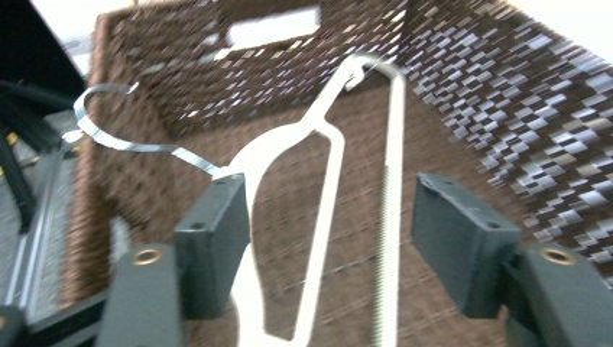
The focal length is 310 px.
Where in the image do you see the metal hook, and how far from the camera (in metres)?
(109, 136), 0.164 metres

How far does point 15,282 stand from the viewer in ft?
2.77

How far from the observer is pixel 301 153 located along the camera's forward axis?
0.28 m

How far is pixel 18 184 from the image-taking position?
895 millimetres

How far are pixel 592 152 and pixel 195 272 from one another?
8.48 inches

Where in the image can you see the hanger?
(318,123)

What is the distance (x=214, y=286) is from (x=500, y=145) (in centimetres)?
23.9

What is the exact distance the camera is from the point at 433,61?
0.28 m

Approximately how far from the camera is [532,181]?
21.8cm

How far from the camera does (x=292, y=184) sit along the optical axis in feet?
0.86

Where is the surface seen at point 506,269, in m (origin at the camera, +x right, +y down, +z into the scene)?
(0.044, 0.021, 0.069)

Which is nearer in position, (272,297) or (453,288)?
(453,288)

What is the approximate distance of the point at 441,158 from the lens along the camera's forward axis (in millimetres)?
272

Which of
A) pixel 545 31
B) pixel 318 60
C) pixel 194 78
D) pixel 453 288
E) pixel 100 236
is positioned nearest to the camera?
pixel 453 288

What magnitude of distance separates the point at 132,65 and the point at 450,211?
0.25 meters

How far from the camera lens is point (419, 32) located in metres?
0.29

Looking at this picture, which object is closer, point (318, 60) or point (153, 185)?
point (153, 185)

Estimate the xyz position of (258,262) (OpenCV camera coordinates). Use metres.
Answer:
(-0.035, 0.064, 0.225)

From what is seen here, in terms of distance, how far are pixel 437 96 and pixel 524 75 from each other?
0.298 ft
